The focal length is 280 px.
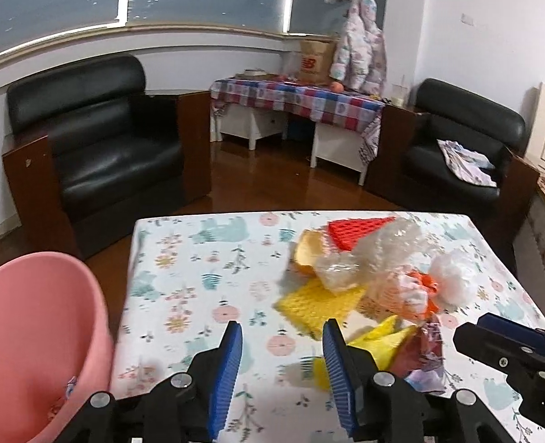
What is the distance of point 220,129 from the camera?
223.1 cm

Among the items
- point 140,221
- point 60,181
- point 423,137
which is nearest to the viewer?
point 140,221

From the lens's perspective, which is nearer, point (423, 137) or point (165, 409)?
point (165, 409)

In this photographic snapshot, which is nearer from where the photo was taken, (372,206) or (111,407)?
(111,407)

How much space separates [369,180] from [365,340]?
4.938ft

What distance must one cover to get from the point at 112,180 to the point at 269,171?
1049 mm

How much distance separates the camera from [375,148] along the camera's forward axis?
1.435 meters

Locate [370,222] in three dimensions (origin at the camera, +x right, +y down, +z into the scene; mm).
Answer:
(127, -1, 347)

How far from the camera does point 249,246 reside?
321 millimetres

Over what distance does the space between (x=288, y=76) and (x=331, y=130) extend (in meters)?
0.709

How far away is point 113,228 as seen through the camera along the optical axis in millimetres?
1016

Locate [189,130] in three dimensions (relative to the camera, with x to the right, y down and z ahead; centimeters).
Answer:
(-36.2, -40.6, 114.3)

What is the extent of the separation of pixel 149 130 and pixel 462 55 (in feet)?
6.835

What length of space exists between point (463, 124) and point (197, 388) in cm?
199.3

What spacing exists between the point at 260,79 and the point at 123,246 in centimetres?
158.7

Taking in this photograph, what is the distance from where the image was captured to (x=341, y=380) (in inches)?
3.10

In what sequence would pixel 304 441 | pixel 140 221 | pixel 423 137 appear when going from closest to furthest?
pixel 304 441 < pixel 140 221 < pixel 423 137

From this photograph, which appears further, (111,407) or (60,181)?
(60,181)

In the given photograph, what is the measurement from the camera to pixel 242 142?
2249 millimetres

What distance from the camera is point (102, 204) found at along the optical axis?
2.987ft

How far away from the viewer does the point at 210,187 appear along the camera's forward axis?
55.10 inches

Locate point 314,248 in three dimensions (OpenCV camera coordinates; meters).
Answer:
(0.047, 0.030, 0.307)

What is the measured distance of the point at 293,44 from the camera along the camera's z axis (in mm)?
2262
